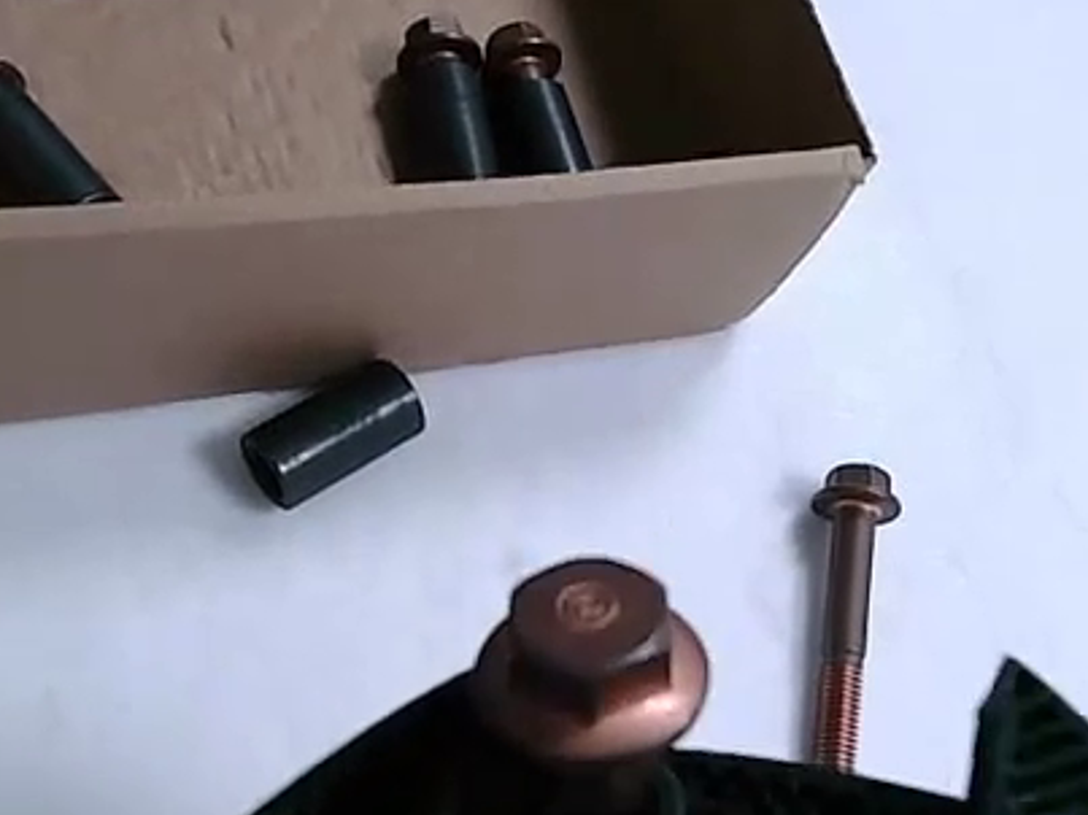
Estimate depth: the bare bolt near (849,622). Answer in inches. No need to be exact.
Roughly 11 in
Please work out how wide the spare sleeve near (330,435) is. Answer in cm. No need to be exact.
Roughly 2 cm
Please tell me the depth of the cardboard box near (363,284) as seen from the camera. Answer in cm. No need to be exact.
Roughly 23 cm
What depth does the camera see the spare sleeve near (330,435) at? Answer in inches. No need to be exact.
Roughly 10 in
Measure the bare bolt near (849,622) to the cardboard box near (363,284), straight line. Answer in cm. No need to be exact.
Roughly 13 cm
